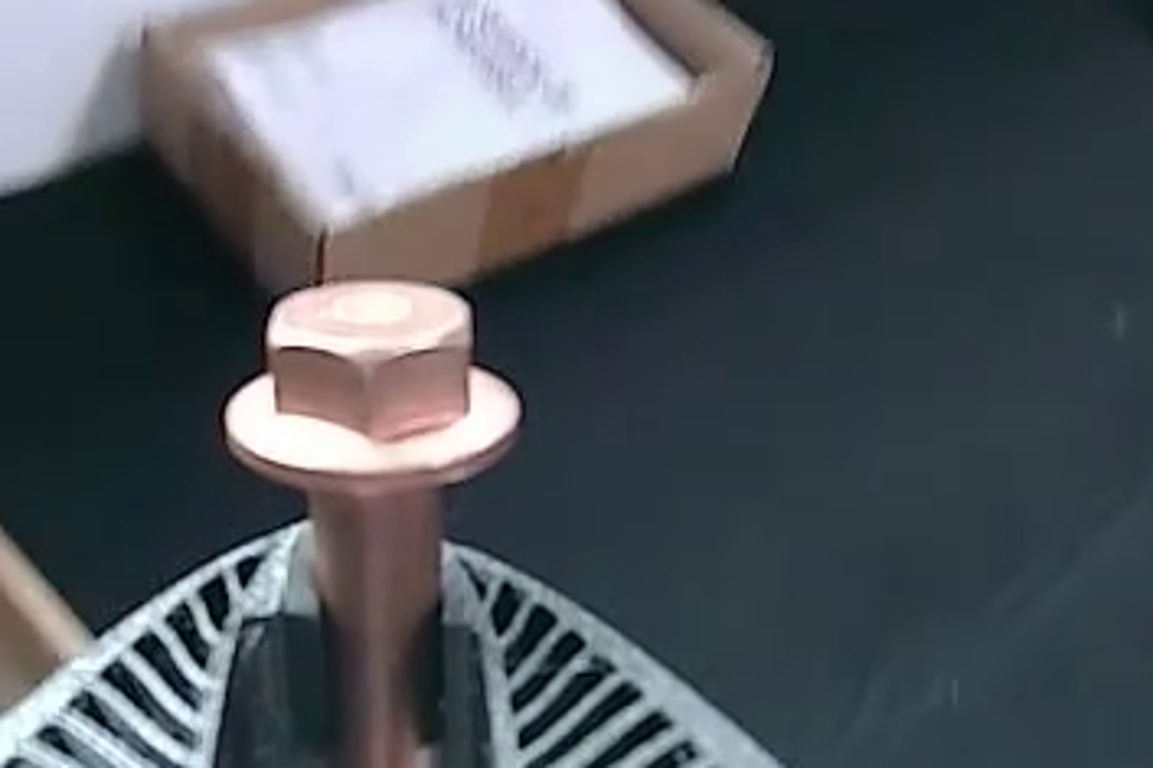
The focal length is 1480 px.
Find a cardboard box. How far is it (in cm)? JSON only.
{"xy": [455, 233], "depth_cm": 45.2}
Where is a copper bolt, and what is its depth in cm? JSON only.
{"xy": [373, 413], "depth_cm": 11.0}
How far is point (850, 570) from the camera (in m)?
0.43
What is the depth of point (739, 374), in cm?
47.3
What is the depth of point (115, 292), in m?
0.45
